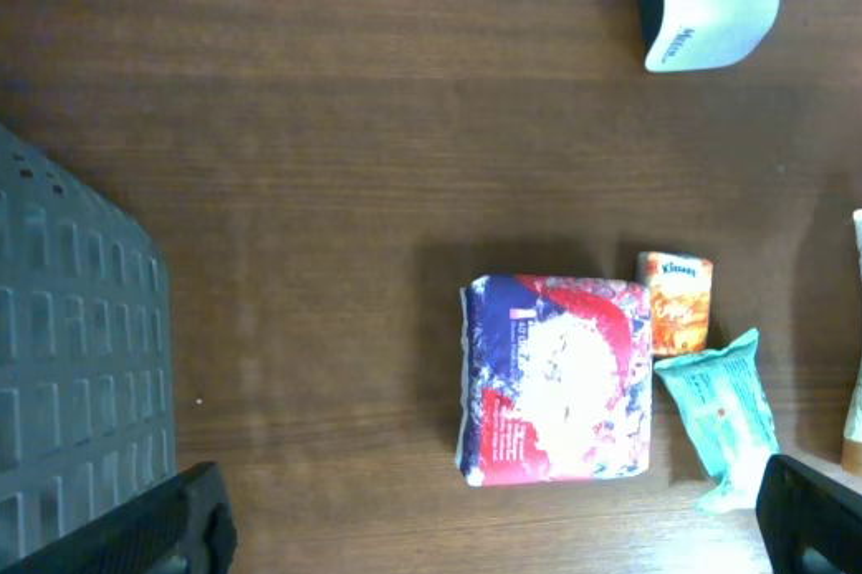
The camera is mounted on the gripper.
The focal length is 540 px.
the white barcode scanner near (703, 33) depth: 39 centimetres
the white barcode scanner near (703, 33) left-right relation to gripper: right
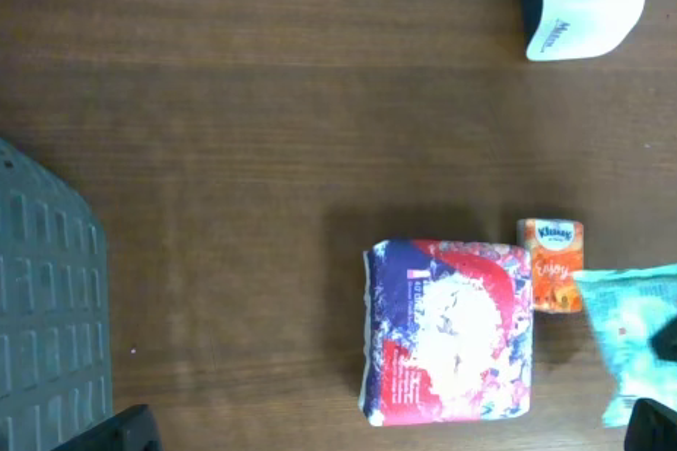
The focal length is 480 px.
the grey crate near (21, 393) depth: 23 centimetres
the grey crate near (21, 393) left-right relation to gripper: left
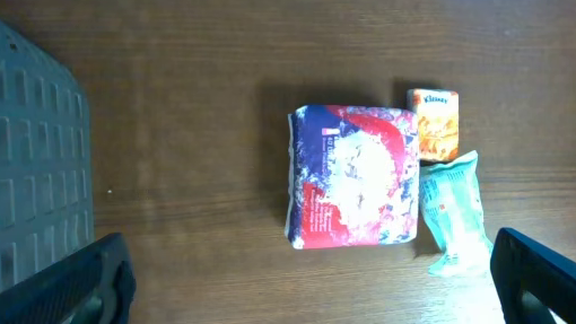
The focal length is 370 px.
the limp wipes pack near (452, 209) depth: 37 centimetres
the limp wipes pack near (452, 209) left-right relation to gripper: right
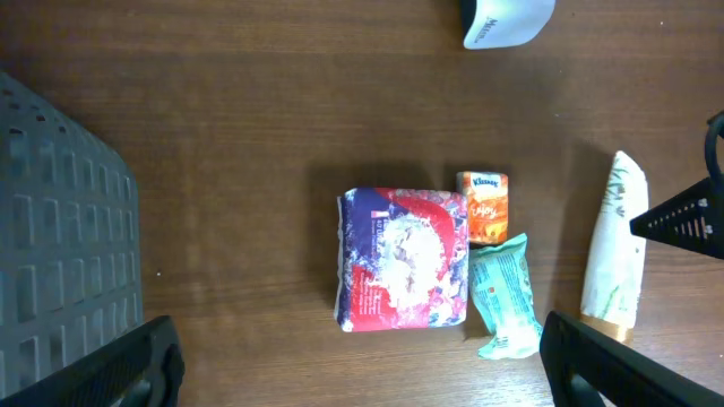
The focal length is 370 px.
the grey perforated basket near (71, 304) depth: 23 centimetres
the grey perforated basket near (71, 304) left-right relation to gripper: left
